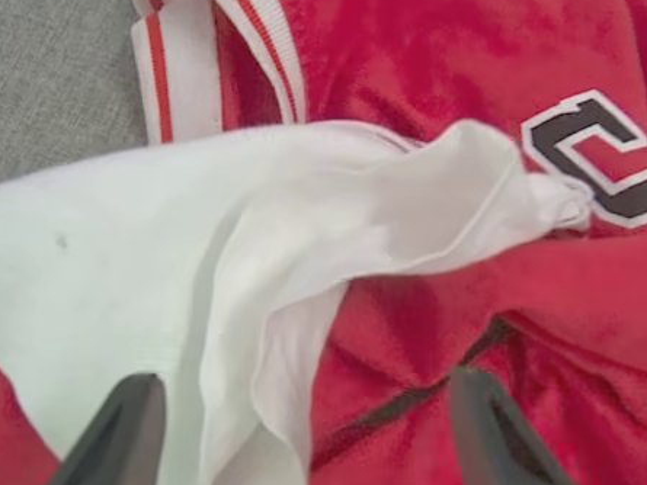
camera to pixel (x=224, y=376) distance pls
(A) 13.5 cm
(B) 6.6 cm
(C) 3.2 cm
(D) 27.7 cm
(A) 13.5 cm

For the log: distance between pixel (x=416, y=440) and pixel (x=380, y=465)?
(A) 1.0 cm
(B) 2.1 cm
(A) 1.0 cm

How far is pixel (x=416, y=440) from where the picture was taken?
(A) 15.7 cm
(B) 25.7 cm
(A) 15.7 cm

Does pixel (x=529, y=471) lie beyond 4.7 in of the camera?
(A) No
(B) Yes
(A) No

